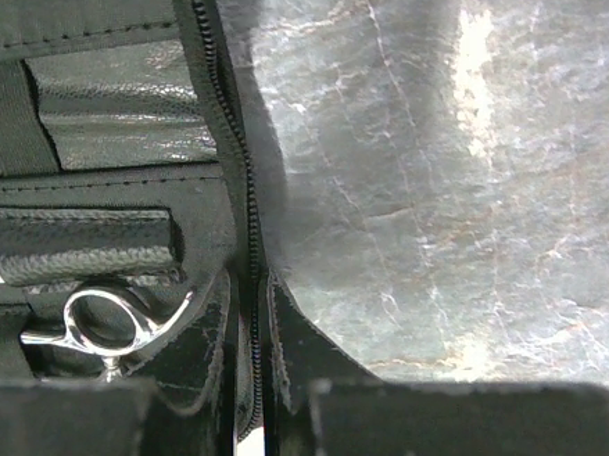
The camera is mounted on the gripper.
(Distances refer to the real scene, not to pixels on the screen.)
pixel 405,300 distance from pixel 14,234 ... 110 millimetres
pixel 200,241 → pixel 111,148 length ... 34 millimetres
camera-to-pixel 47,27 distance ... 117 millimetres
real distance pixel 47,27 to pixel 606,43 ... 121 millimetres
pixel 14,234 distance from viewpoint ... 146 millimetres
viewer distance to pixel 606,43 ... 115 millimetres
